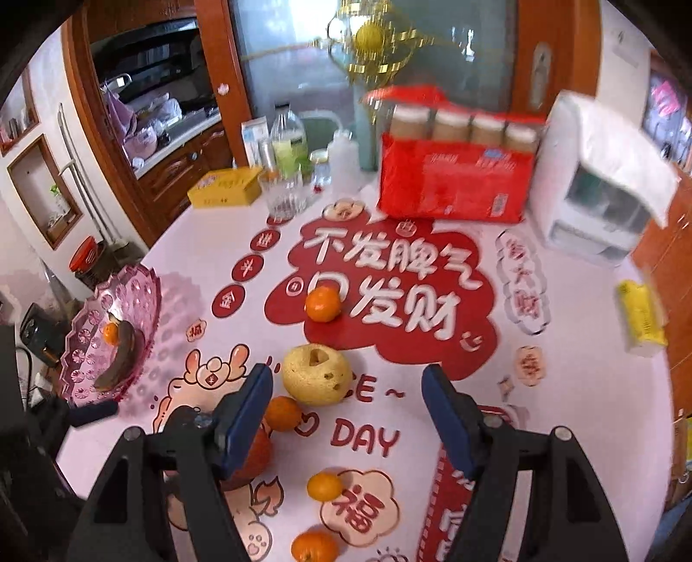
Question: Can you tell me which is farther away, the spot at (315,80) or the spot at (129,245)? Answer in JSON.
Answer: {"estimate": "spot at (129,245)"}

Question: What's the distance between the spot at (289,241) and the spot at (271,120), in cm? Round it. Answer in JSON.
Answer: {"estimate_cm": 36}

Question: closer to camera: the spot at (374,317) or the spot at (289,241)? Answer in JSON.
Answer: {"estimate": "spot at (374,317)"}

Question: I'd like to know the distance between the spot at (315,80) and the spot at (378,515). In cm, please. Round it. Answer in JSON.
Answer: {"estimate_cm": 75}

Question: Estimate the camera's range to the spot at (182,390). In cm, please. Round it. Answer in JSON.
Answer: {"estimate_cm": 29}

